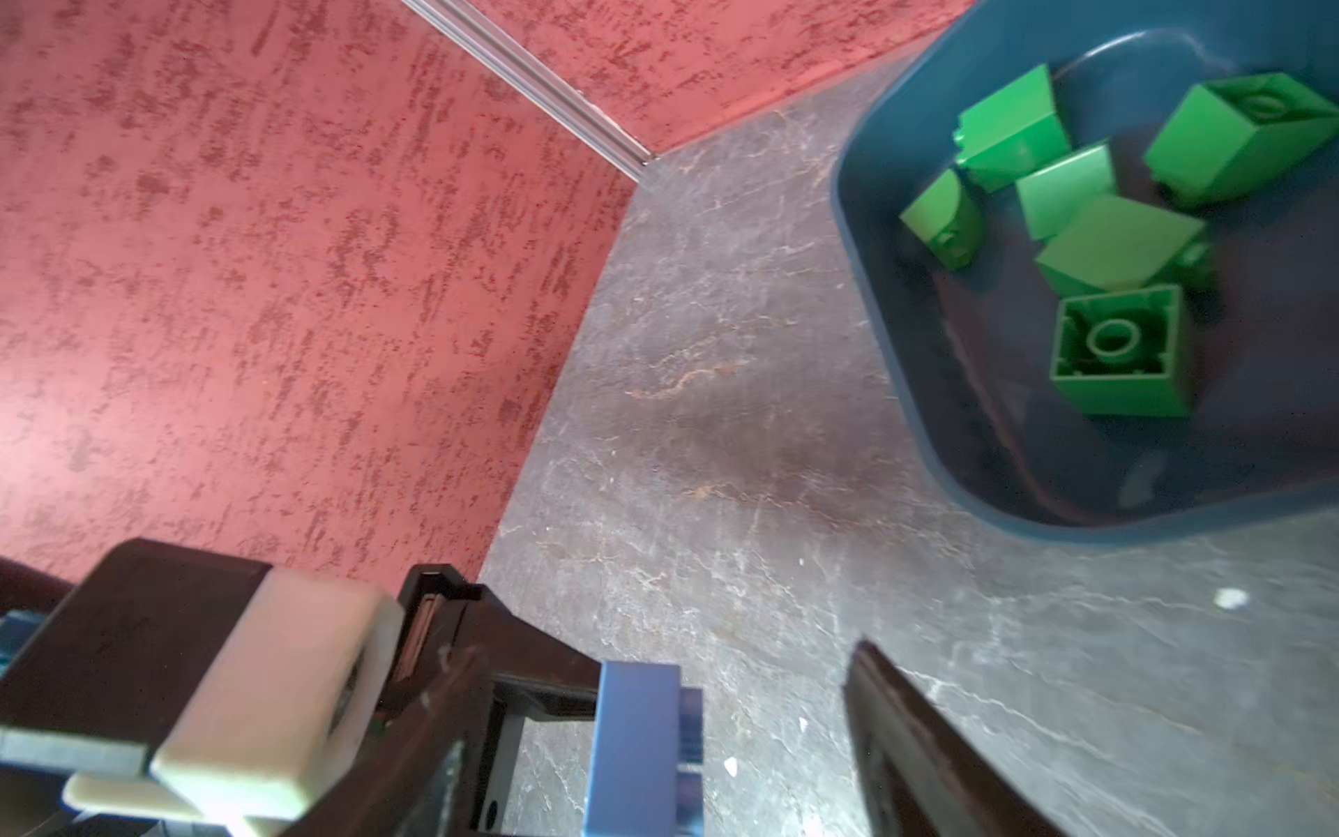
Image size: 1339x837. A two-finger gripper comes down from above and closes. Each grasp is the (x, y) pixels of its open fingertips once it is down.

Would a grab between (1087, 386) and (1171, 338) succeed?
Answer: No

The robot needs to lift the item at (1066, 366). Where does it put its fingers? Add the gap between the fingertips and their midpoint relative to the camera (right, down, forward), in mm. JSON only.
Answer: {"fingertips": [[1045, 372], [1243, 366]], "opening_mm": 55, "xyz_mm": [183, -13, 183]}

